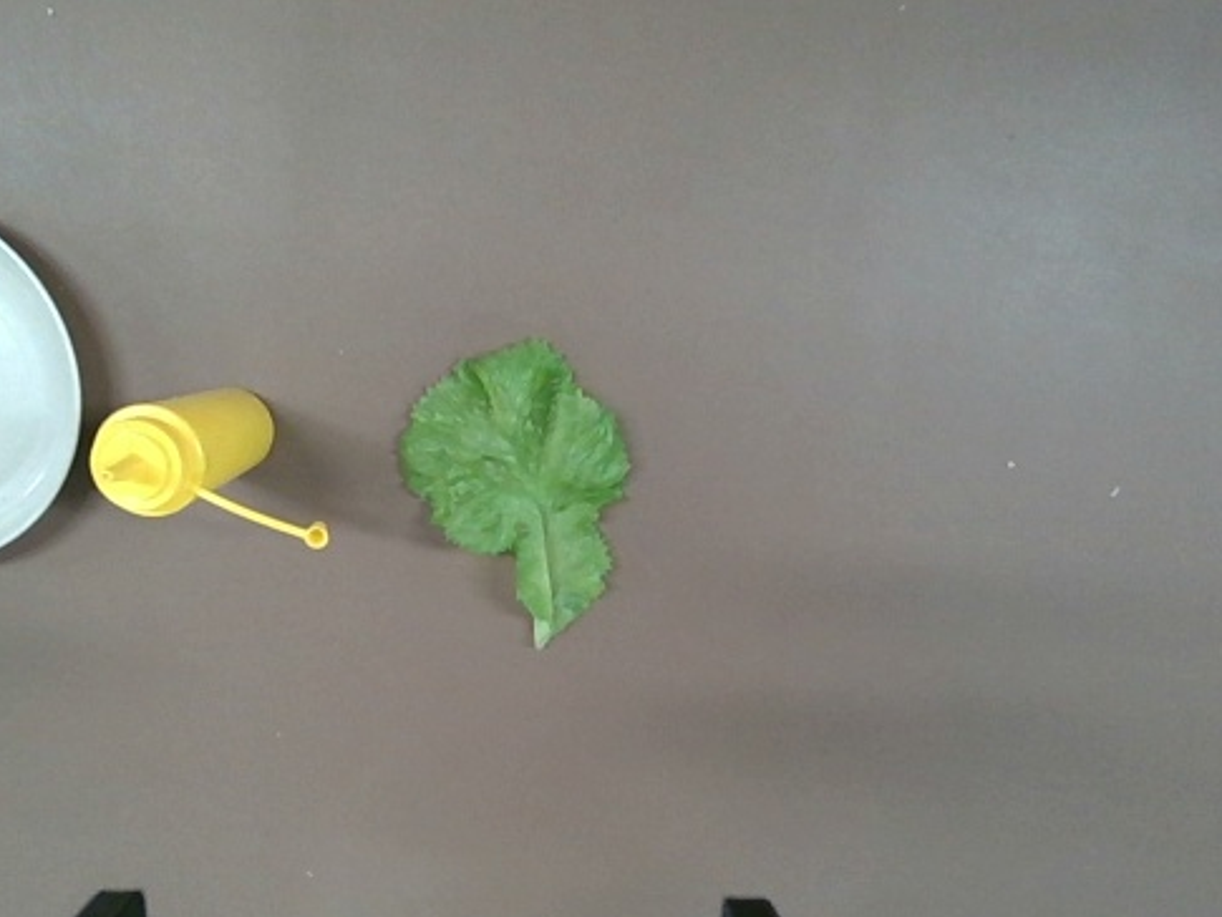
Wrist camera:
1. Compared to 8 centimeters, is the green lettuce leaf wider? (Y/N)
Y
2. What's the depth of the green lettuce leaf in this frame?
53.1 centimeters
